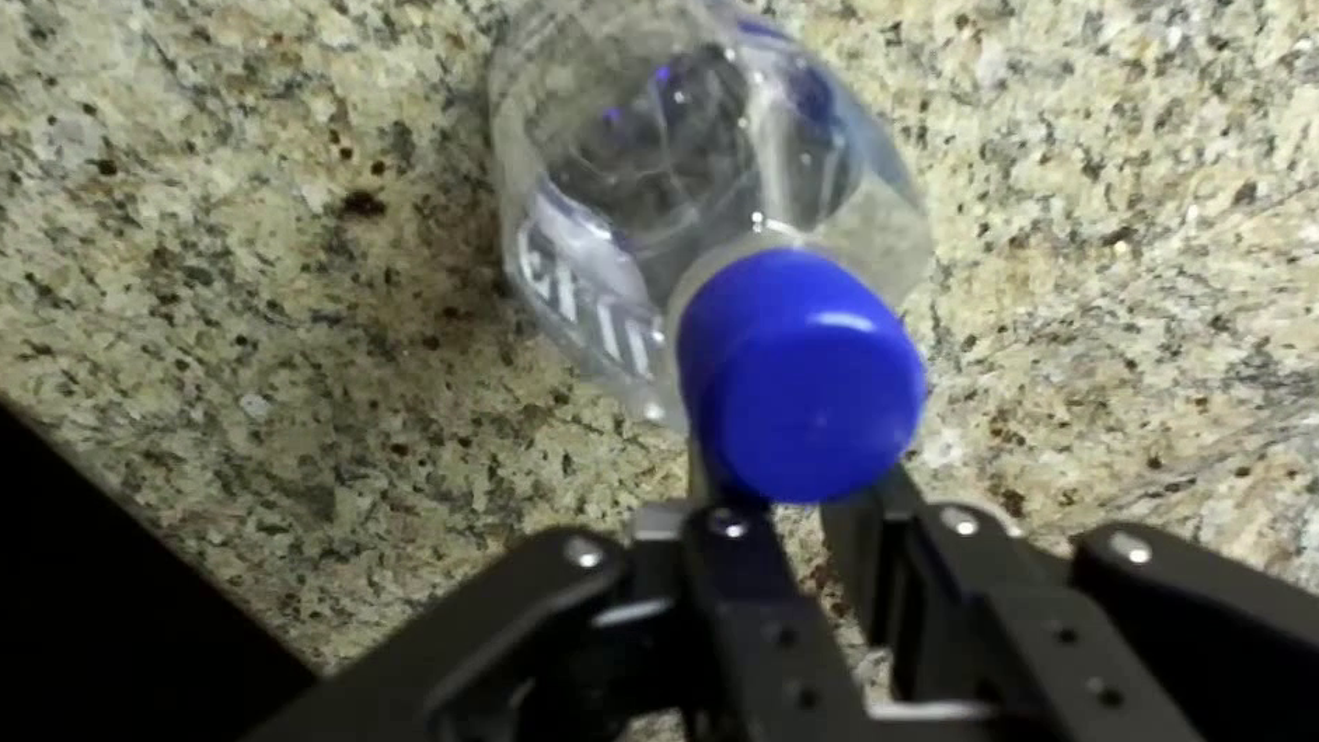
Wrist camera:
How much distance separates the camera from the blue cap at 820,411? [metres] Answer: 0.124
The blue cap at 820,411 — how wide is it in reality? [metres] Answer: 0.028
